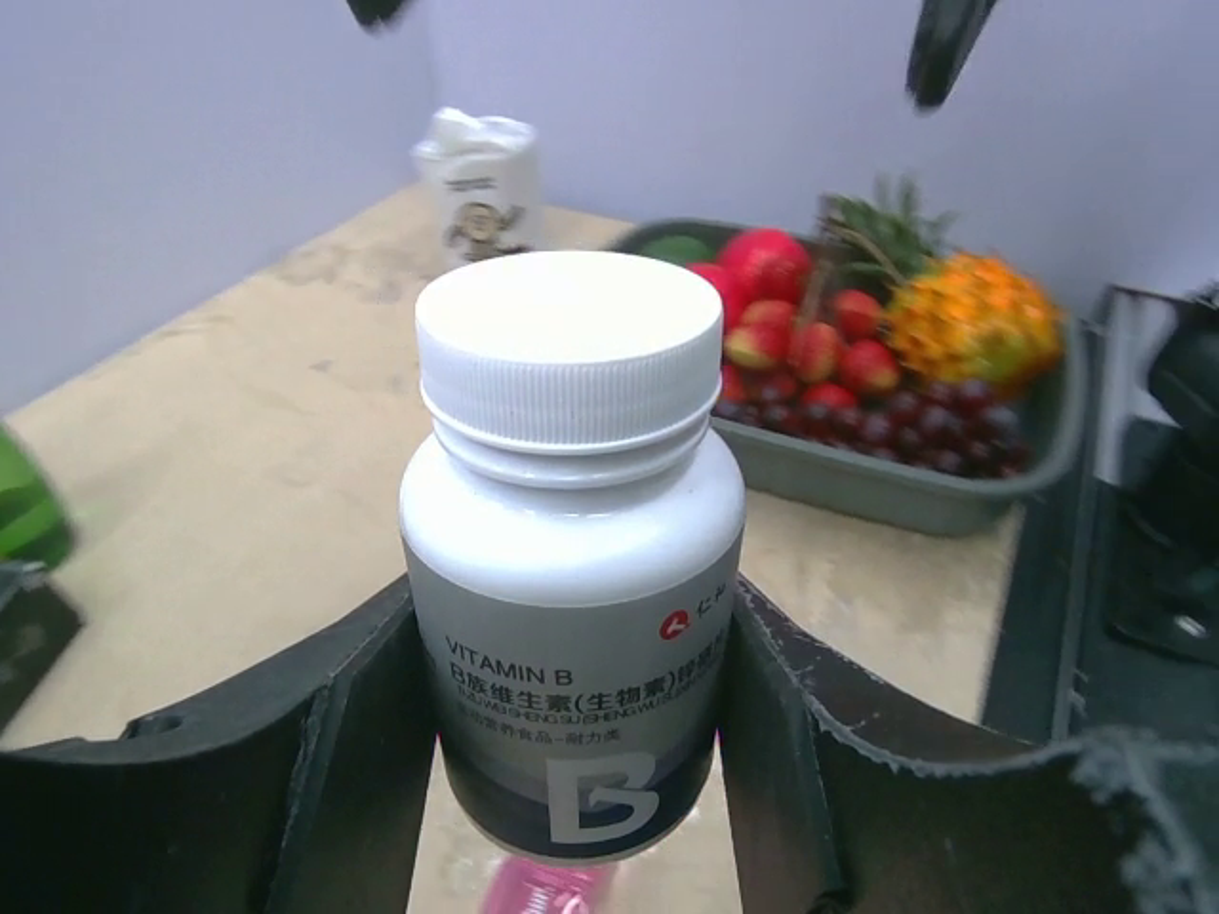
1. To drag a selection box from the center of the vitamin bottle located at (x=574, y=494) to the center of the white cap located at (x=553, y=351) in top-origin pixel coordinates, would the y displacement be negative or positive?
Negative
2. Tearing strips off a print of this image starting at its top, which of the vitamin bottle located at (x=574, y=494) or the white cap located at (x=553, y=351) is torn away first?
The white cap
